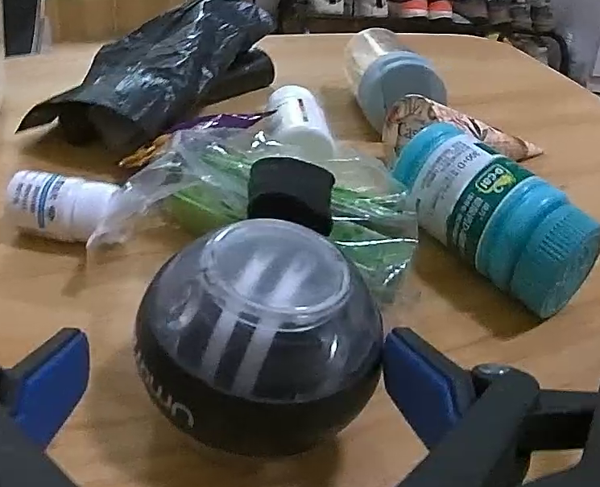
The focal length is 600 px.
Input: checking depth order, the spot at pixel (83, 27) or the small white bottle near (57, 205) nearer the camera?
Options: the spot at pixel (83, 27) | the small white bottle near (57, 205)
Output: the small white bottle near (57, 205)
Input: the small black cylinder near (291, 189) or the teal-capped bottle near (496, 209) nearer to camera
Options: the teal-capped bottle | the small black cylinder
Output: the small black cylinder
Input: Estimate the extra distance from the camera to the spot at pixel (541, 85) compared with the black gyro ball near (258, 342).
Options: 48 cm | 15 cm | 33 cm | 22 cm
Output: 33 cm
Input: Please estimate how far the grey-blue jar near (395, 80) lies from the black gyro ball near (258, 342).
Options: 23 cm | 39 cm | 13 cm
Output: 23 cm
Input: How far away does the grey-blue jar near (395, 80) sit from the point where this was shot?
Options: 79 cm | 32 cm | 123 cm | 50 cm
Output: 32 cm
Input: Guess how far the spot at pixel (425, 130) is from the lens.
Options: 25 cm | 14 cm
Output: 25 cm
